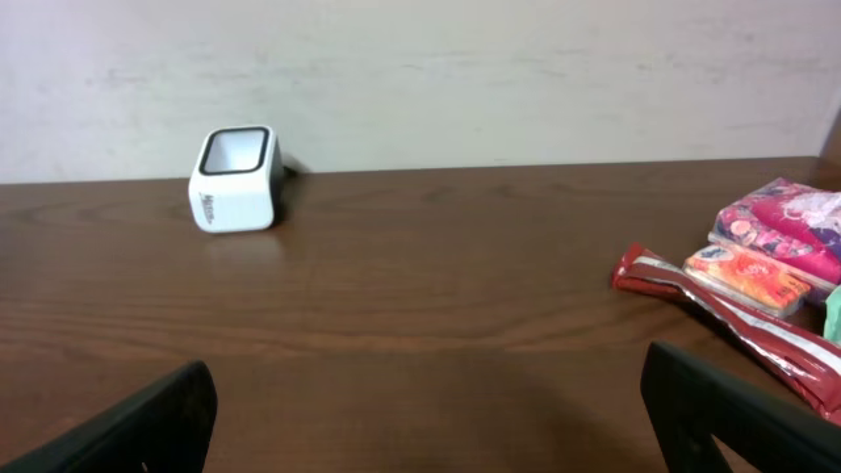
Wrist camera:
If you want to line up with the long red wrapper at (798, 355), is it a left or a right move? Right.
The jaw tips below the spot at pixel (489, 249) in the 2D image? Yes.
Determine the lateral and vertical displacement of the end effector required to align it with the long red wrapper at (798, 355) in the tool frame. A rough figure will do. Right 25 cm; down 11 cm.
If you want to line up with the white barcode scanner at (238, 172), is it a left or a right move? Left.
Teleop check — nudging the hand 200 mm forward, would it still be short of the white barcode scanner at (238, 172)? Yes.
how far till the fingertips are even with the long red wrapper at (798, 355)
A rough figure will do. Approximately 15 cm.
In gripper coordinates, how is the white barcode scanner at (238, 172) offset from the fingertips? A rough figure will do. Left 20 cm; down 6 cm; forward 38 cm.
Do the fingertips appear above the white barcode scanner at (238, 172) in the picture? No.
